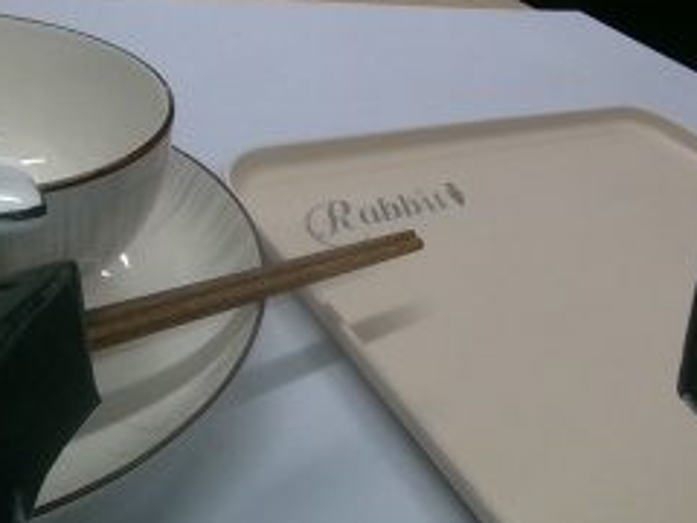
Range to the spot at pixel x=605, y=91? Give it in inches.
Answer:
The depth is 21.2 inches.
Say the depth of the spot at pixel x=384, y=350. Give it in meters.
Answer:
It's about 0.230 meters away.
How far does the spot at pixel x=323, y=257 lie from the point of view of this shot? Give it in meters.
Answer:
Around 0.204 meters.
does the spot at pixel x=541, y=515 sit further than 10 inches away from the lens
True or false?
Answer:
false
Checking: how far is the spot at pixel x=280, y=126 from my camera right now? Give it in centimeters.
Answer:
I'd estimate 34.5 centimeters.
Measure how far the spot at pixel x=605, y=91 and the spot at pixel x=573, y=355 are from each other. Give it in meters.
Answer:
It's about 0.360 meters.
